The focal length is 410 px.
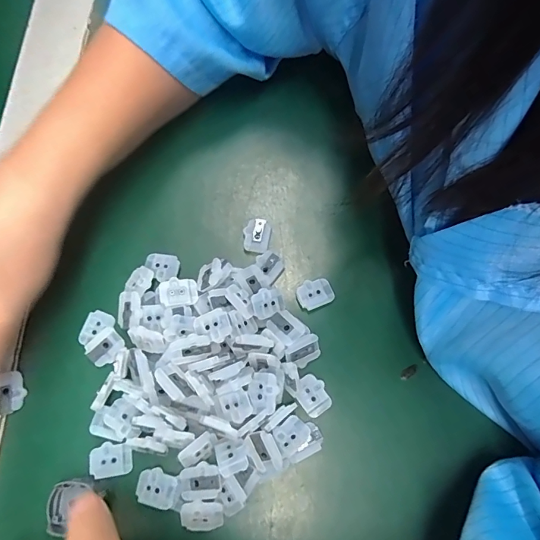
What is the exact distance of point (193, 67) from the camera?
0.251m

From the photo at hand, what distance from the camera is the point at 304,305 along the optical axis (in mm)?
247

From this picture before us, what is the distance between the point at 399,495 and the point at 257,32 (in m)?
0.286

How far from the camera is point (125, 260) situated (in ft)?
0.838

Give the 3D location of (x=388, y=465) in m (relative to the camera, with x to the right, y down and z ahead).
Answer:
(0.068, 0.112, 0.235)

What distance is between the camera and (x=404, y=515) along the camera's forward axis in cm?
22.1

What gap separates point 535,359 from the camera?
17.1cm

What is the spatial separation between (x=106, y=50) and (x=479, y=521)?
0.305 meters

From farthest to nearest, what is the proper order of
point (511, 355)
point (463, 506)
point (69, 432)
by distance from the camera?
1. point (69, 432)
2. point (463, 506)
3. point (511, 355)

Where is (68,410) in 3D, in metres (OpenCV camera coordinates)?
(-0.117, 0.081, 0.237)

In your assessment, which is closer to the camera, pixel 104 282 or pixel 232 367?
pixel 232 367

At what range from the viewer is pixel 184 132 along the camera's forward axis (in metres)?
0.282

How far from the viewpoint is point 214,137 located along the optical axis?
0.288 metres

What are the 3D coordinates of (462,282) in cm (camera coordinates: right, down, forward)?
(8.4, 0.5, 18.0)

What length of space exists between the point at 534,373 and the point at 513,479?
0.207 feet

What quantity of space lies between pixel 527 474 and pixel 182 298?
0.629ft

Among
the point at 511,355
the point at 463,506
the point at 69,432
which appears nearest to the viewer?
the point at 511,355

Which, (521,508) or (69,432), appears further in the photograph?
(69,432)

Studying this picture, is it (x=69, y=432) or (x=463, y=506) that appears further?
(x=69, y=432)

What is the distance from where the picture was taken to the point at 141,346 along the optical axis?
23.3 cm

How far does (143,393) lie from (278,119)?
20.4 centimetres

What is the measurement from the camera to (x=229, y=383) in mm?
218

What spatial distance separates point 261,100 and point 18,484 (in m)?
0.282
